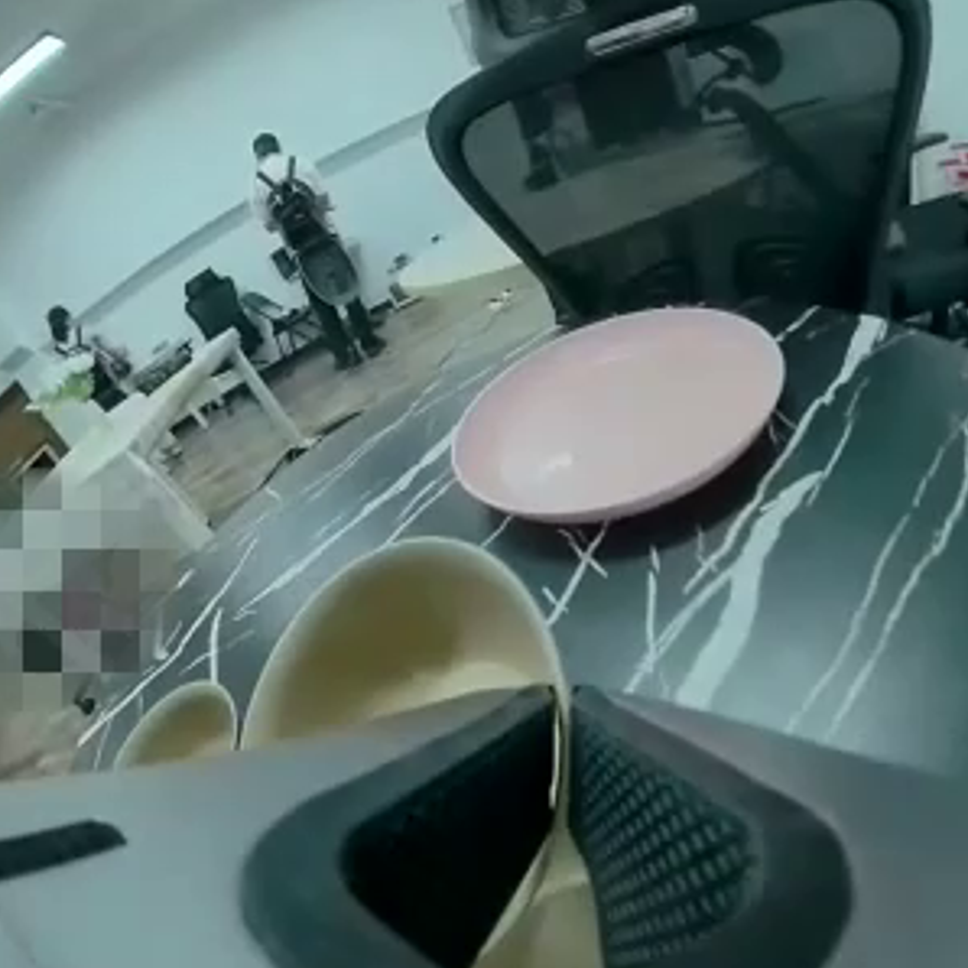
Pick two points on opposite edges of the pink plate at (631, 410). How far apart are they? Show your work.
Physical size ~ 23.6 cm
Edges: (456, 476), (780, 358)
Size in the image = sqrt((780 - 456)**2 + (476 - 358)**2) = 345 px
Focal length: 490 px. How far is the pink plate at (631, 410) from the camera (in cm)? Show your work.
Depth = focal length * physical size / size in the image = 490 * 23.6 / 345 = 33.5 cm
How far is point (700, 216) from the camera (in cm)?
50.2
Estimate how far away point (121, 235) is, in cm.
308.6
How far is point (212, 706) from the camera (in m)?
0.232
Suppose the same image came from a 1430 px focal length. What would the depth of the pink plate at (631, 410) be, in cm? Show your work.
Depth = focal length * physical size / size in the image = 1430 * 23.6 / 345 = 97.8 cm
